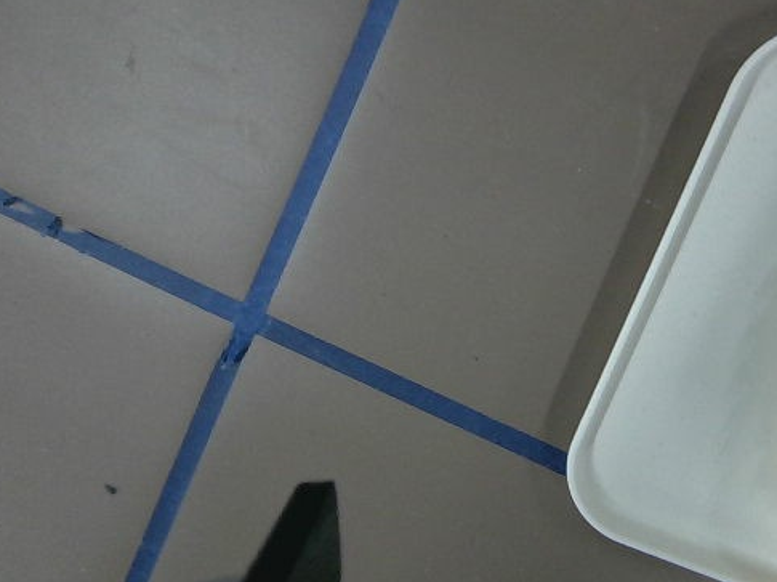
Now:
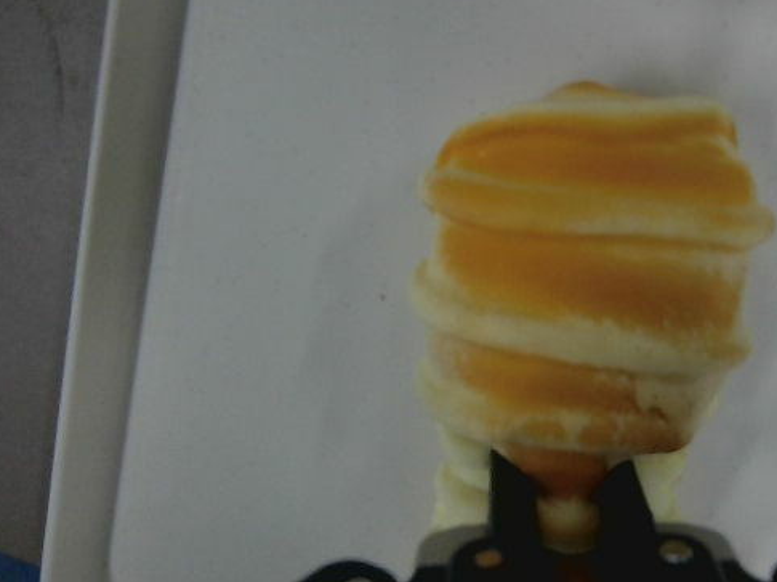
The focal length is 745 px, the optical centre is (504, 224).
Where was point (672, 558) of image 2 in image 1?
on the gripper
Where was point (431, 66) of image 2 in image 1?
out of view
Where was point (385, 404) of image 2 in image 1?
out of view
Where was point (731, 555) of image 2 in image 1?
on the gripper
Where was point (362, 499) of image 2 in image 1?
[769, 413]
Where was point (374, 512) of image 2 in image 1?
[774, 422]
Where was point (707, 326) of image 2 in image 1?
out of view
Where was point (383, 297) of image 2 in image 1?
out of view
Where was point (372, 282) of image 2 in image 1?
out of view
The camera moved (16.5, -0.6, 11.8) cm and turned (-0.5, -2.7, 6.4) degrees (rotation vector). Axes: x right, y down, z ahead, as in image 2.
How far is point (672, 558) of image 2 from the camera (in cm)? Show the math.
Match in image 1: it moves with the camera, so can't triangulate
Depth ≈ 11.1 cm
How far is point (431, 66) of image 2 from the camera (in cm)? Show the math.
Match in image 1: out of view, so can't triangulate
Depth ≈ 16.0 cm
